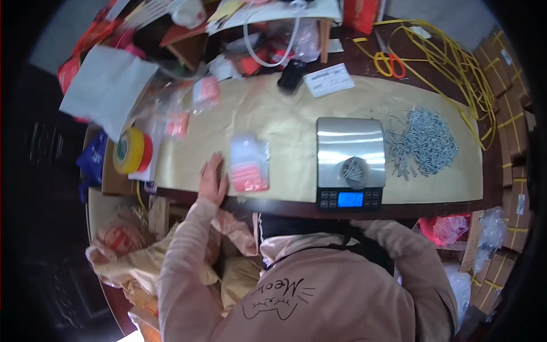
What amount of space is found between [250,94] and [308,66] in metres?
0.196

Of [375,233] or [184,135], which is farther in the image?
[184,135]

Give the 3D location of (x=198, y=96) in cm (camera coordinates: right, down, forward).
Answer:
(-23.5, -22.9, 47.6)

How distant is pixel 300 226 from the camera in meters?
0.482

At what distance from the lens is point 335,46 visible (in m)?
0.428

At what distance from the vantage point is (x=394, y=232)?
31.9 centimetres

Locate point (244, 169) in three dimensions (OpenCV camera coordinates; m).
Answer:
(-0.073, -0.002, 0.422)

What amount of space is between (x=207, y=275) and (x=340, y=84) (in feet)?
2.767

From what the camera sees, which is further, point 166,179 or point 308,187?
point 166,179

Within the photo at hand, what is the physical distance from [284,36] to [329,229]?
60.8cm

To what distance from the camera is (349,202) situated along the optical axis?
37.8 centimetres

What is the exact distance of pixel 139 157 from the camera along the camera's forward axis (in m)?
0.396

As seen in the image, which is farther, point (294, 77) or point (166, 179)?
point (166, 179)

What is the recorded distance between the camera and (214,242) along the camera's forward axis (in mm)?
832

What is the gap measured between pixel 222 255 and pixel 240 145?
0.734 m

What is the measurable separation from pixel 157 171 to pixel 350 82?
25.62 inches

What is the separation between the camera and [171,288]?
0.693ft

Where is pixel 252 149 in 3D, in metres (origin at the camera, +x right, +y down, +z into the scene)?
(-0.054, -0.051, 0.428)

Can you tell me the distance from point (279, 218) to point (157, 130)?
1.577 feet

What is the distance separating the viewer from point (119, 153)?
391 millimetres

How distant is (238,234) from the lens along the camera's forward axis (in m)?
0.596
